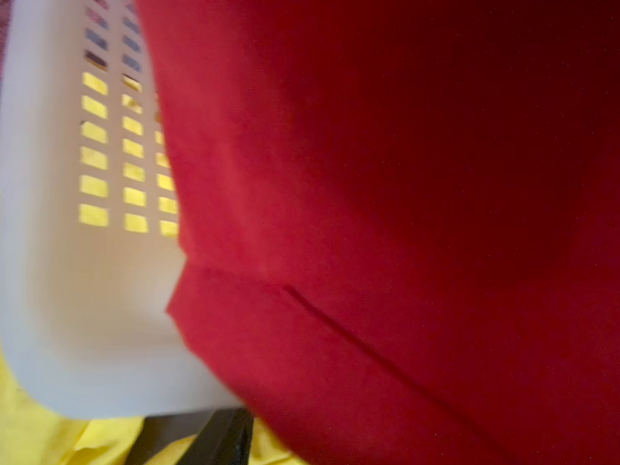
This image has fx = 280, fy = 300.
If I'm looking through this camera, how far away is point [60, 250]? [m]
0.081 m
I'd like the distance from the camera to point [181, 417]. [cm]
16.5 cm
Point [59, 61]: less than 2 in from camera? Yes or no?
no
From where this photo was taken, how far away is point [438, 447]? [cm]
6.2 cm
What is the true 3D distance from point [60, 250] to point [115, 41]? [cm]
9.5 cm
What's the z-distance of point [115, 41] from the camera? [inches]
4.8 in
